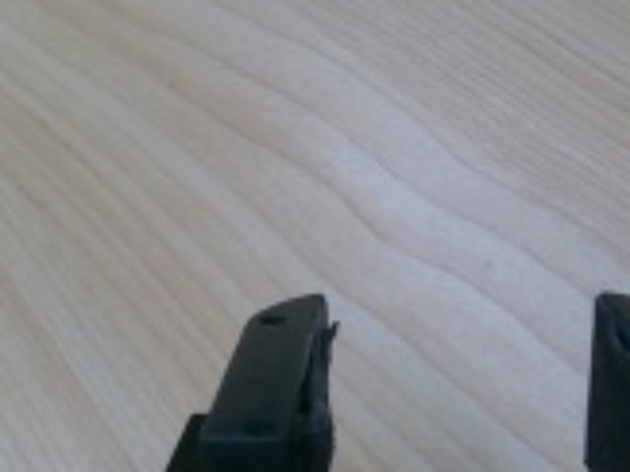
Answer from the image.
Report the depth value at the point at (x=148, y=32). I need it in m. The camera is 0.24 m from the point at (x=148, y=32).
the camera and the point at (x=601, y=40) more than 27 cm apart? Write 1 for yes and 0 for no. 0
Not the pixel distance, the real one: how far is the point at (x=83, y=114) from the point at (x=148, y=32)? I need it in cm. That's roughly 3 cm.
